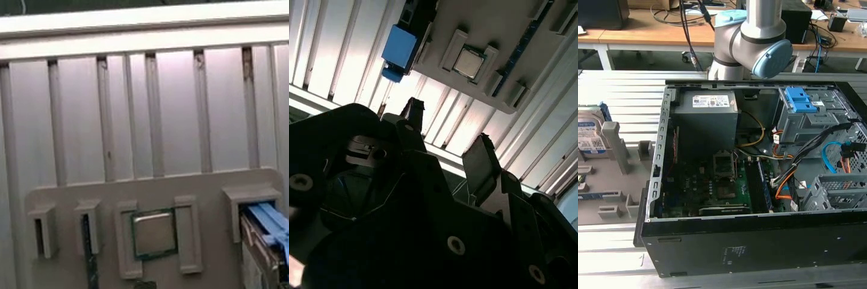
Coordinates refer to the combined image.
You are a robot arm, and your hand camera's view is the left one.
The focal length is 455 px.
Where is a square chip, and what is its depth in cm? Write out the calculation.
Position in the image: (154, 234)
Endpoints: (151, 213), (156, 258)
Span in pixels = √((156 - 151)² + (258 - 213)²) = 45 px
Real span ≈ 3.6 cm
Depth = focal length · real span / span in pixels = 455 · 3.6 / 45 = 36.4 cm
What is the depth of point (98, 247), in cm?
34.4
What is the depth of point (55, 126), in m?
0.374
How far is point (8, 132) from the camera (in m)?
0.372
